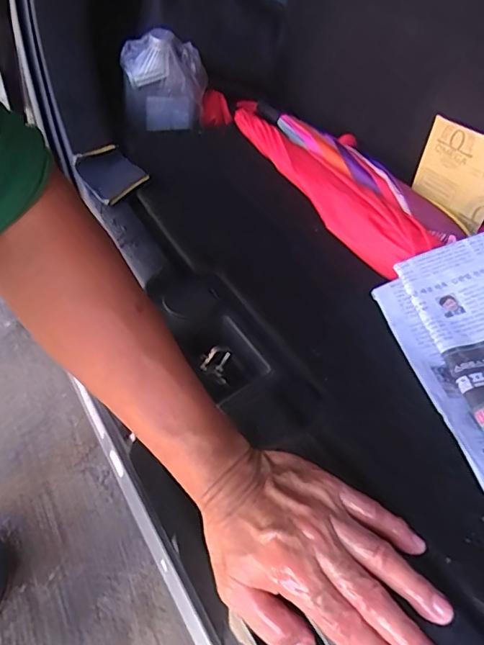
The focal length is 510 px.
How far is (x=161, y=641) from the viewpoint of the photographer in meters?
0.960

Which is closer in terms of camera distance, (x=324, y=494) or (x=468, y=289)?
(x=324, y=494)

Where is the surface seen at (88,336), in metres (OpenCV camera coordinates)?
(-0.103, 0.009, 0.347)

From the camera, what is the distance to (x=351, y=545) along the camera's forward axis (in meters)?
0.338

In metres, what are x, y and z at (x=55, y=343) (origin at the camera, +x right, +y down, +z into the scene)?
(-0.128, 0.015, 0.353)

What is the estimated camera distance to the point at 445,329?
50.4 centimetres

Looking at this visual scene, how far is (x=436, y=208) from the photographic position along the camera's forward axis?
0.678 meters

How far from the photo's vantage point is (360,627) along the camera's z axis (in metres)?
0.319

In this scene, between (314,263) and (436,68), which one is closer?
(314,263)

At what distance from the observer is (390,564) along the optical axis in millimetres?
330

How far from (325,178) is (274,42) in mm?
382

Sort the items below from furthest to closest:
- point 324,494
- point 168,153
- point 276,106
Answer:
point 276,106 → point 168,153 → point 324,494

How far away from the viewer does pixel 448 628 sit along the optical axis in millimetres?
324

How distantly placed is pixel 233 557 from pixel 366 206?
0.463m

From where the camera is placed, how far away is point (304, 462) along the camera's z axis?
0.384 metres

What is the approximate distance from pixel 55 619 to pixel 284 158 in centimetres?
96.4

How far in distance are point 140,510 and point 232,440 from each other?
0.221 m

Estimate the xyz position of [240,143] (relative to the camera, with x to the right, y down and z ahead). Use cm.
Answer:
(-0.3, -31.4, 90.4)

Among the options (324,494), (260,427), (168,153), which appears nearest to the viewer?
(324,494)

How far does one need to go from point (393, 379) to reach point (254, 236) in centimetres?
31.4

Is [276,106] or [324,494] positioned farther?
[276,106]

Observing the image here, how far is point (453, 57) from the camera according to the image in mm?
701

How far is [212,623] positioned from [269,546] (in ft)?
0.551
